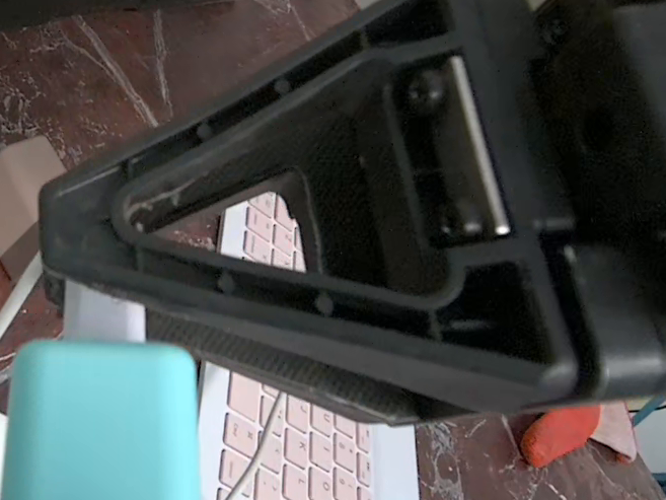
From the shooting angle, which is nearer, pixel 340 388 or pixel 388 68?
pixel 388 68

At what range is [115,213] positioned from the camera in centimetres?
10.8

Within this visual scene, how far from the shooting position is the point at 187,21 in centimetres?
43.8

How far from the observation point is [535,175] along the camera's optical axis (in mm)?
119

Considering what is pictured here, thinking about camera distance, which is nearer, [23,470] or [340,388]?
[23,470]

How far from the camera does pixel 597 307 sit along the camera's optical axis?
114 mm

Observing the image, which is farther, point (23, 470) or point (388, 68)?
point (388, 68)

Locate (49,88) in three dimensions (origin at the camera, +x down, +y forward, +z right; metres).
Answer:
(-0.077, 0.322, -0.142)

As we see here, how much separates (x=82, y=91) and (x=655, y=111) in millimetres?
294

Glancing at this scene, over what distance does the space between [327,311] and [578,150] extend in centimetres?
4.3

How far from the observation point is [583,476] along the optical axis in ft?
1.949

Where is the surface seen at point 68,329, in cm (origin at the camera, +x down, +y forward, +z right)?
(1.4, 11.4, -4.5)

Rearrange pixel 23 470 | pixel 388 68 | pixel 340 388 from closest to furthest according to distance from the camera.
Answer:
pixel 23 470 → pixel 388 68 → pixel 340 388

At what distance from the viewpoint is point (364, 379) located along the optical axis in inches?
5.86

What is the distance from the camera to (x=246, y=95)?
118 mm

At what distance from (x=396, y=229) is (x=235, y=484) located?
0.226 meters

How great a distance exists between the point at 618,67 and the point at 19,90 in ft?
0.899

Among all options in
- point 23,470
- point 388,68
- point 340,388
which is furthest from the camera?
point 340,388

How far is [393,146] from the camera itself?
0.124m

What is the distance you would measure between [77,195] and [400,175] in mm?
54

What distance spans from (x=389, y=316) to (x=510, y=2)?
54 mm

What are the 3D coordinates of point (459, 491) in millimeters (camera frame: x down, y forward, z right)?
(130, 467, 64)

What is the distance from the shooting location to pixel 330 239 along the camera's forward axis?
0.512 ft
